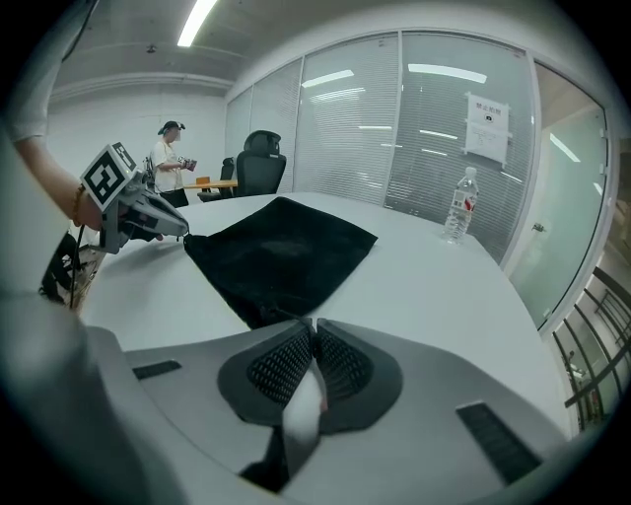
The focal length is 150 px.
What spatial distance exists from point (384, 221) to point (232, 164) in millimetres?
3012

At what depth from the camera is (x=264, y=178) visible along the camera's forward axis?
3.294ft

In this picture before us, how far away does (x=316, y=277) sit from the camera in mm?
179

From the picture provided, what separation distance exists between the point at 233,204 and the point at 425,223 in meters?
0.780

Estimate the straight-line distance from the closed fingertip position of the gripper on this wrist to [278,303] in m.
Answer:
0.049

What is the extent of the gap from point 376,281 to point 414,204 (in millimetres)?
1131

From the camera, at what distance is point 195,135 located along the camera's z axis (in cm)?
202.6

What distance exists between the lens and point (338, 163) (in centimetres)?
128.4

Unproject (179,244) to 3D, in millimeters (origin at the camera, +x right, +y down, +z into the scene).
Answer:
(-254, -6, 220)

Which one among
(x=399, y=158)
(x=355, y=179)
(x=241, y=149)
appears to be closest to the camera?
(x=399, y=158)

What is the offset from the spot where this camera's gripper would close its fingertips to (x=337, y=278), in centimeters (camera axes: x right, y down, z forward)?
(3.3, -1.4, 7.6)

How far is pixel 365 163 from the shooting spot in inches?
44.79

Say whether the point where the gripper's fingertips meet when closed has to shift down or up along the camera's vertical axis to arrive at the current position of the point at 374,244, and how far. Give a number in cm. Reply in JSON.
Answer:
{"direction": "up", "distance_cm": 6.0}

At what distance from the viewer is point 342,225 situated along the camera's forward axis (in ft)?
0.955

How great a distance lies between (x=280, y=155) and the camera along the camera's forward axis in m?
1.009

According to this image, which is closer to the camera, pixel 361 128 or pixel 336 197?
pixel 336 197

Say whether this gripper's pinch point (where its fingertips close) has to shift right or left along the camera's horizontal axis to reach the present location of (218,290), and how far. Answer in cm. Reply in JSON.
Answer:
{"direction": "left", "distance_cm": 10.1}

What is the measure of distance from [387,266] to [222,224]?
0.367 meters

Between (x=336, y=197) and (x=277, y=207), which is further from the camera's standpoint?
(x=336, y=197)

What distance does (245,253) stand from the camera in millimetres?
202

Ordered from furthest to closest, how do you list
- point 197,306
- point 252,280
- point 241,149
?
point 241,149
point 252,280
point 197,306

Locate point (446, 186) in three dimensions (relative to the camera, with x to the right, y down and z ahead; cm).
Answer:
(92.5, -43.1, 82.3)

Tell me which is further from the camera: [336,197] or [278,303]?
[336,197]

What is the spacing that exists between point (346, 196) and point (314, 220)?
3.826ft

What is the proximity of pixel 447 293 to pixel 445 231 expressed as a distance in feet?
1.044

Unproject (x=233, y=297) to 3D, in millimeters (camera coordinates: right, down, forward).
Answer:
(-84, 51, 135)

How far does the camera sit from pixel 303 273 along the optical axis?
18.3cm
